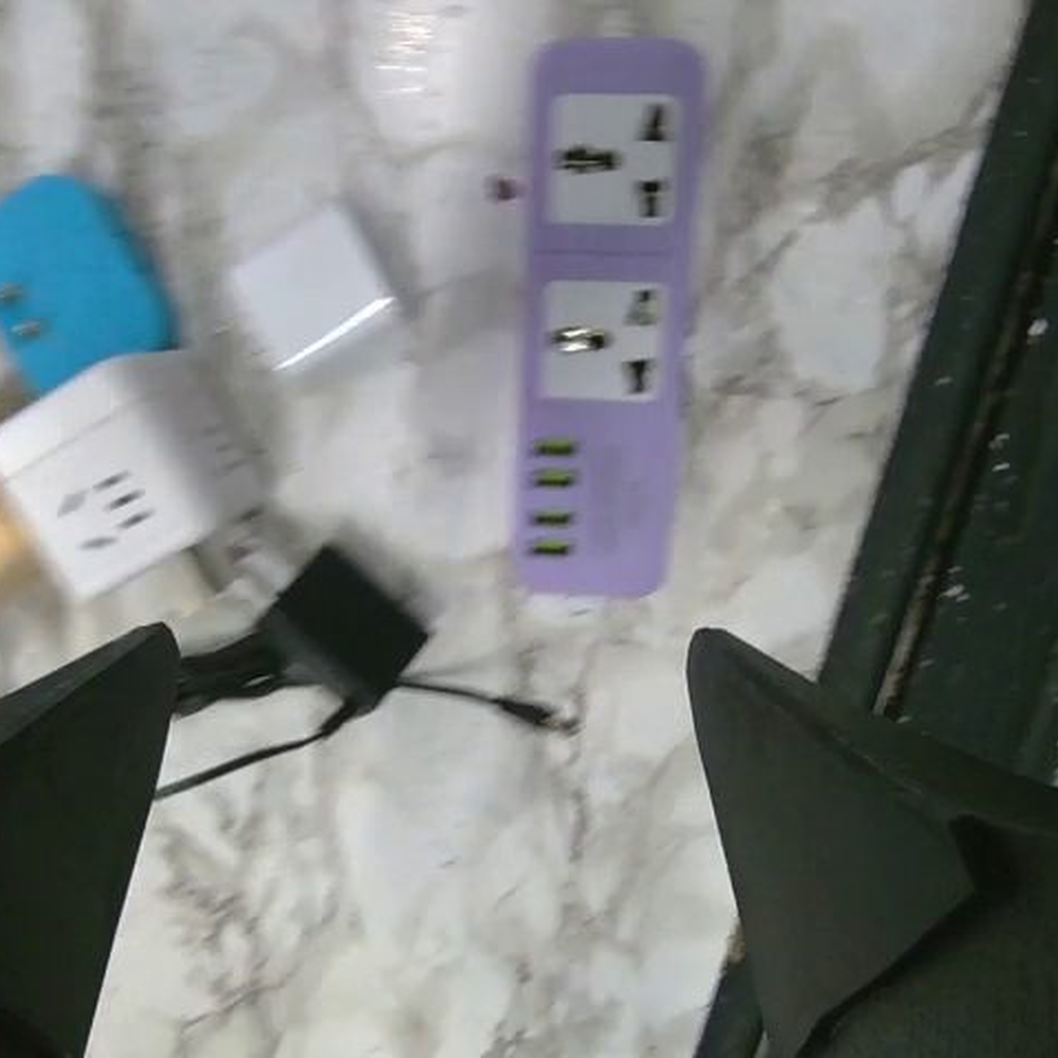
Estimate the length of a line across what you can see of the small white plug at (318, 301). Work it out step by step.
Actual span: about 4.4 cm
Edges: (255, 335), (380, 269)
Span in the image = sqrt((380 - 255)^2 + (335 - 269)^2) = 141 px
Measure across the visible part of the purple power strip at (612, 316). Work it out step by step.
Actual span: about 4.8 cm
Edges: (526, 313), (691, 319)
Span in the image = sqrt((691 - 526)^2 + (319 - 313)^2) = 165 px
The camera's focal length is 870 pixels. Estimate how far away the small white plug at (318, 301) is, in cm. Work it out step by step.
Distance from the camera = focal length * actual span / span in the image = 870 * 4.4 / 141 = 27.1 cm
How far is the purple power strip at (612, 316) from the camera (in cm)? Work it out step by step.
Distance from the camera = focal length * actual span / span in the image = 870 * 4.8 / 165 = 25.3 cm
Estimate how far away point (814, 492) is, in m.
0.288
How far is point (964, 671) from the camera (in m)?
0.299
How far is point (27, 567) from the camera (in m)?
0.275
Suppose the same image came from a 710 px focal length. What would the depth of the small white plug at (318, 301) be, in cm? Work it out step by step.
Distance from the camera = focal length * actual span / span in the image = 710 * 4.4 / 141 = 22.2 cm
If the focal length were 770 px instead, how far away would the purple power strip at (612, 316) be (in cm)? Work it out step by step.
Distance from the camera = focal length * actual span / span in the image = 770 * 4.8 / 165 = 22.4 cm
